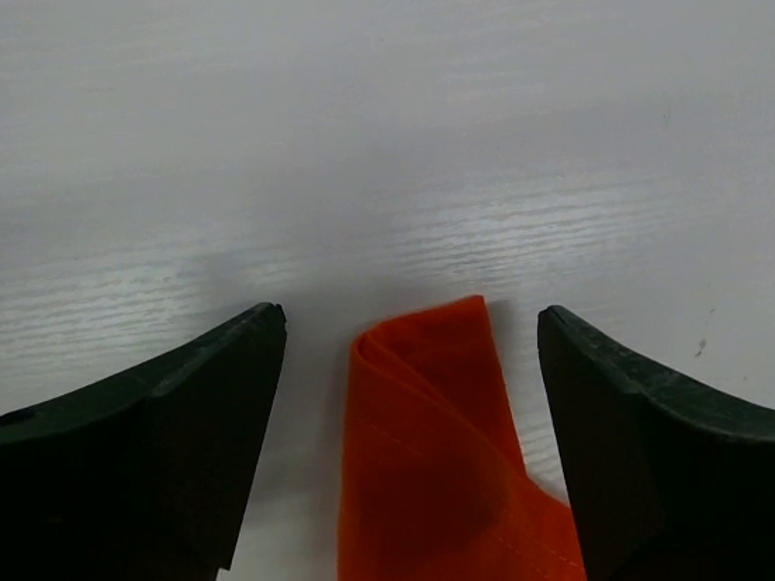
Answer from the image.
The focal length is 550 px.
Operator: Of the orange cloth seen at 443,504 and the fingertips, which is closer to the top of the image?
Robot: the fingertips
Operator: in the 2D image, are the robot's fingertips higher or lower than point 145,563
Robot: higher
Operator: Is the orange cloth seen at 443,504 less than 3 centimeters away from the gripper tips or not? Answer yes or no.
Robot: no
